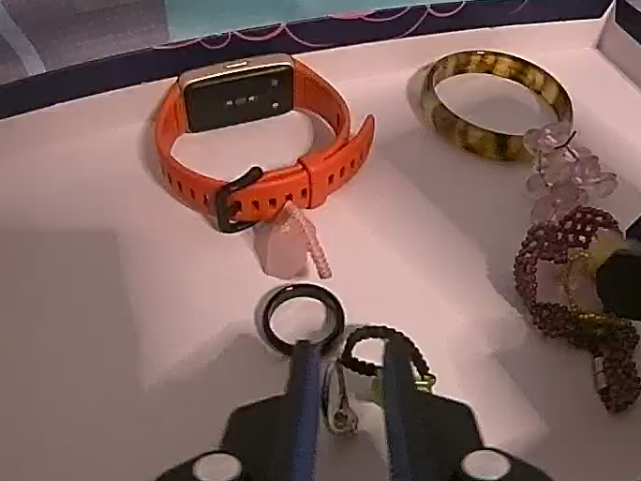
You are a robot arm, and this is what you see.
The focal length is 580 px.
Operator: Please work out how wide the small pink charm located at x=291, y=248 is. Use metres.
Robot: about 0.018 m
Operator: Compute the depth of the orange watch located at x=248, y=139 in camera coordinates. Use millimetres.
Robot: about 206 mm
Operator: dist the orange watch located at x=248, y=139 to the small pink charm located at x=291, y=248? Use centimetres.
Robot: about 5.8 cm
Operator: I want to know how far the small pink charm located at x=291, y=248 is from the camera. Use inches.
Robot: about 6.5 in
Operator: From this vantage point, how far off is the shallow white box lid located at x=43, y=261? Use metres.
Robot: about 0.160 m
